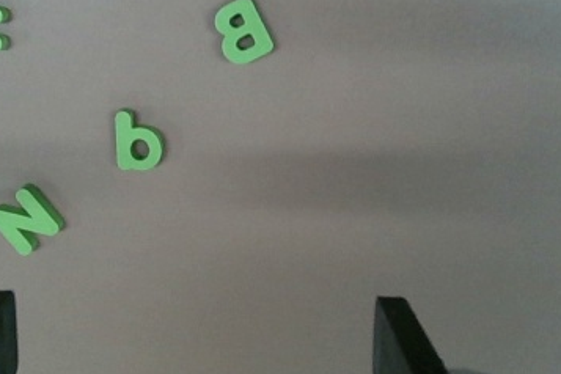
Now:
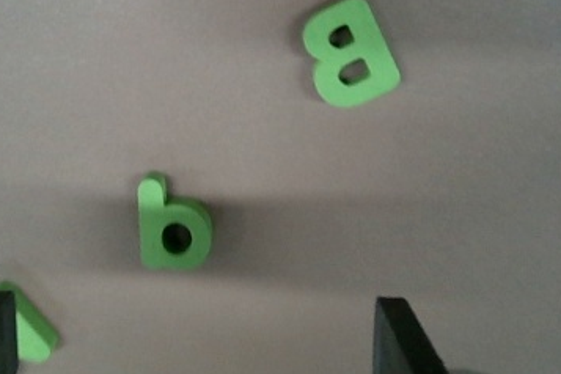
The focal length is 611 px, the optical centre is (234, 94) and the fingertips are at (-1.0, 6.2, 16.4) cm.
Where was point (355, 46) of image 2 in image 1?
[246, 26]
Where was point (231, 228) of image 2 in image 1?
[175, 143]
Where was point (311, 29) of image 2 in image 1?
[219, 16]
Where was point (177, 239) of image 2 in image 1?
[140, 149]
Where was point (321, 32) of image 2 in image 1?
[225, 18]
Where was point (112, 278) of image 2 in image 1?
[98, 177]
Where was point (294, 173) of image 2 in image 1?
[213, 107]
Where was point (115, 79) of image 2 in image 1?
[101, 49]
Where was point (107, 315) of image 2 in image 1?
[95, 204]
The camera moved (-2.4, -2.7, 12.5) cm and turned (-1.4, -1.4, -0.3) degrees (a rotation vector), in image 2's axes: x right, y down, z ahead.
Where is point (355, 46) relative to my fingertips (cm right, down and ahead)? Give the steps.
In image 1: (246, 26)
Lens distortion: small
Corrected for the turn = (246, 26) rotated by (1.4, 1.4, 0.3) degrees = (261, 11)
Shift in x = 261 - 355 = -94 px
Pixels from centre = 261 - 234 = 27 px
Depth = (focal length * move right - pixels from centre * move ahead) / shift = (611 * (-2.4) - 27 * 12.5) / (-94) = (-1466.4 - 337.5) / (-94) = -1803.9 / (-94) = 19.2 cm
Right of the camera = (x - centre x) * depth / focal length = (355 - 234) * 19.2 / 611 = 3.8 cm
Down from the camera = (y - centre y) * depth / focal length = (46 - 94) * 19.2 / 611 = -1.5 cm
Offset = (right, down, depth) - fingertips = (3.8, -1.5, 19.2) - (-1.0, 6.2, 16.4) = (4.8, -7.7, 2.8) cm
Between the fingers? no
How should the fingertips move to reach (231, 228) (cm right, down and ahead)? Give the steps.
In image 1: (175, 143)
Lens distortion: small
Corrected for the turn = (175, 143) rotated by (1.4, 1.4, 0.3) degrees = (190, 128)
Shift in y = 128 - 228 = -100 px
Pixels from centre = 128 - 94 = 34 px
Depth = (focal length * move down - pixels from centre * move ahead) / shift = (611 * (-2.7) - 34 * 12.5) / (-100) = (-1649.7 - 425) / (-100) = -2074.7 / (-100) = 20.7 cm
Right of the camera = (x - centre x) * depth / focal length = (231 - 234) * 20.7 / 611 = -0.1 cm
Down from the camera = (y - centre y) * depth / focal length = (228 - 94) * 20.7 / 611 = 4.5 cm
Offset = (right, down, depth) - fingertips = (-0.1, 4.5, 20.7) - (-1.0, 6.2, 16.4) = (0.9, -1.7, 4.3) cm
Between the fingers? no
